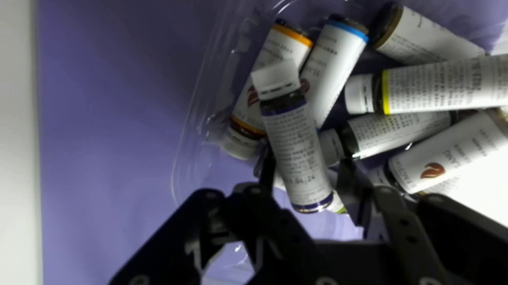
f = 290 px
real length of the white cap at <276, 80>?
2.1 cm.
